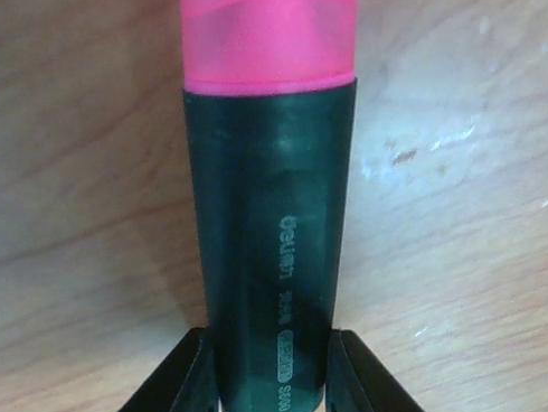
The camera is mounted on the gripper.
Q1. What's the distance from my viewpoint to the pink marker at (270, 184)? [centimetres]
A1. 6.5 centimetres.

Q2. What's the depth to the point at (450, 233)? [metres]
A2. 0.097 metres.

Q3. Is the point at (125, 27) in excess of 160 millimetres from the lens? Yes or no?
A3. No.

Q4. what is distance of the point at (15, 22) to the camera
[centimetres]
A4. 6.6 centimetres.

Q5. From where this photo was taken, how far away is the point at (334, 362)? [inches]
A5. 3.0 inches.

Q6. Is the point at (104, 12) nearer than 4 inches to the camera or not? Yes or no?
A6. Yes.

